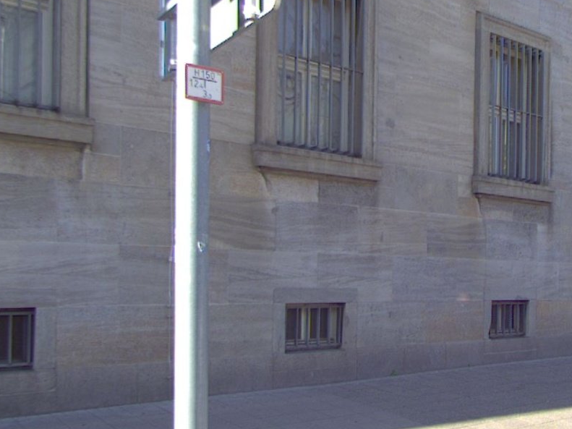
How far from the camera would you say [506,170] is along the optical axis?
32.9 ft

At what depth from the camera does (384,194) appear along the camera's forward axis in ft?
28.7

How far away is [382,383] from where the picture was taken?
26.1 feet

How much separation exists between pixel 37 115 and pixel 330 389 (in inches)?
149

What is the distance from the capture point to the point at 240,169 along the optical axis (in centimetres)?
777

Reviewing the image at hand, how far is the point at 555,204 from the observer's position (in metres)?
10.4

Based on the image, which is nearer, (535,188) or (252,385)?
(252,385)

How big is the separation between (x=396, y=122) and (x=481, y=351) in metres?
3.20

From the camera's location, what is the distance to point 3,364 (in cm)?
657

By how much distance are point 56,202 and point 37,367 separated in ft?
4.61

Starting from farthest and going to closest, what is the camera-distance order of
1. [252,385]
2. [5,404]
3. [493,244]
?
[493,244]
[252,385]
[5,404]

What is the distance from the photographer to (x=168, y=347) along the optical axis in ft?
23.7

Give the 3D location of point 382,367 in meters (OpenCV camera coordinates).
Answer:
(1.18, 1.79, 8.60)

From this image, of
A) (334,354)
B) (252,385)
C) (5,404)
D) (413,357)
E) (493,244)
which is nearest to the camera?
(5,404)

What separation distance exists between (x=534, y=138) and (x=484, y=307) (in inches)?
104

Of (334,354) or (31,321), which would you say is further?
(334,354)

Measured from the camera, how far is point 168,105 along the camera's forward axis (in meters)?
7.24

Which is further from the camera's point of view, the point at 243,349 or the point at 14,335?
the point at 243,349

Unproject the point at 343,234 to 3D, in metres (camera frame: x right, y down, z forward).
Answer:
(0.69, 0.22, 8.39)

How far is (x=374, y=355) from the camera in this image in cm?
852

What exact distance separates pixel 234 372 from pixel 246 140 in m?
2.34

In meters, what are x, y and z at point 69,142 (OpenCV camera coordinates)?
(-1.87, -0.59, 6.81)

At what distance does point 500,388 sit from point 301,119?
3742mm
